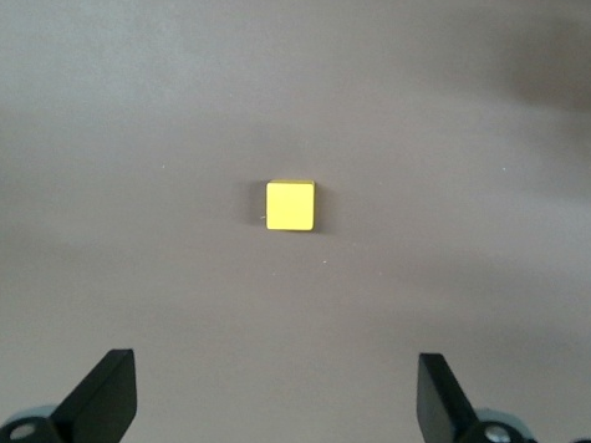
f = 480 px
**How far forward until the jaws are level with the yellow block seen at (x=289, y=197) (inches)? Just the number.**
14.9

